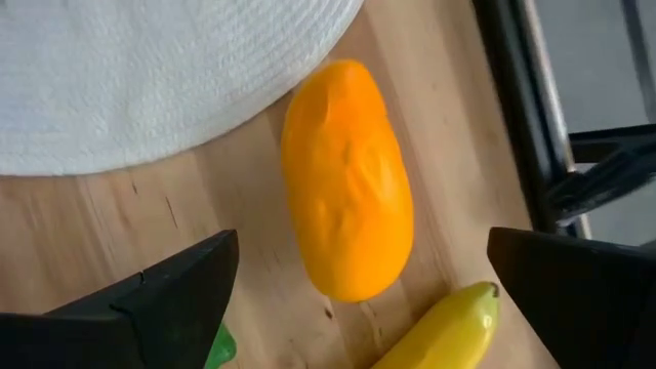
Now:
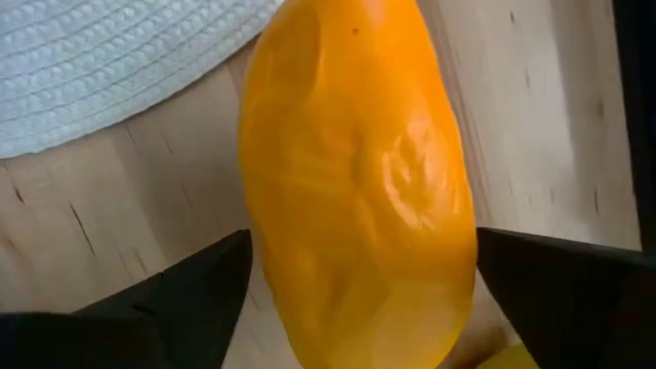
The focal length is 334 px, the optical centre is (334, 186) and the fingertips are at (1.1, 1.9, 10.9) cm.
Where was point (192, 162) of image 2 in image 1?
[243, 170]
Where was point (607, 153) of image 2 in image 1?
[501, 163]
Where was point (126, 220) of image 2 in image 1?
[199, 207]
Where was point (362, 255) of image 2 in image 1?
[349, 202]
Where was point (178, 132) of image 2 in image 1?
[235, 152]
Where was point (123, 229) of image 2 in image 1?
[197, 212]
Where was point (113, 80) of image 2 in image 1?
[200, 121]
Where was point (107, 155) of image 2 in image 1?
[191, 165]
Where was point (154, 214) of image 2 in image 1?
[217, 203]
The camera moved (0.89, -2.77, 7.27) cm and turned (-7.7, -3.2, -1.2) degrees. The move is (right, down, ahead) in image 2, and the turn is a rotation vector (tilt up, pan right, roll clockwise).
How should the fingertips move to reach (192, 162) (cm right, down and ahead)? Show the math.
Match in image 1: (243, 170)
Lens distortion: small
With the camera's turn undone = (243, 170) rotated by (7.7, 3.2, 1.2) degrees = (262, 123)
Disparity in x = 262 - 192 = 70 px
Pixels from centre = 262 - 334 = -72 px
Depth = (focal length · move right - pixels from centre · move ahead) / disparity = (334 · 0.89 - (-72) · 7.27) / 70 = (297.26 - (-523.44)) / 70 = 820.7 / 70 = 11.7 cm
Right of the camera = (x - centre x) · depth / focal length = (192 - 334) · 11.7 / 334 = -5.0 cm
Down from the camera = (y - centre y) · depth / focal length = (162 - 186) · 11.7 / 334 = -0.8 cm
From the fingertips = (right, down, depth) - fingertips = (-5.0, -0.8, 11.7) - (1.1, 1.9, 10.9) = (-6.1, -2.7, 0.8) cm
Would the fingertips close on that exact spot? no
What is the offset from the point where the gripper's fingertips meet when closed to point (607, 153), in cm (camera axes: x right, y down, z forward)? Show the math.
Match in image 1: (501, 163)
Lens distortion: small
With the camera's turn undone = (501, 163) rotated by (7.7, 3.2, 1.2) degrees = (529, 120)
Disparity in x = 529 - 607 = -78 px
Pixels from centre = 529 - 334 = 195 px
Depth = (focal length · move right - pixels from centre · move ahead) / disparity = (334 · 0.89 - 195 · 7.27) / (-78) = (297.26 - 1417.65) / (-78) = -1120.39 / (-78) = 14.4 cm
Right of the camera = (x - centre x) · depth / focal length = (607 - 334) · 14.4 / 334 = 11.8 cm
Down from the camera = (y - centre y) · depth / focal length = (153 - 186) · 14.4 / 334 = -1.4 cm
From the fingertips = (right, down, depth) - fingertips = (11.8, -1.4, 14.4) - (1.1, 1.9, 10.9) = (10.7, -3.3, 3.5) cm
Would the fingertips close on that exact spot? no
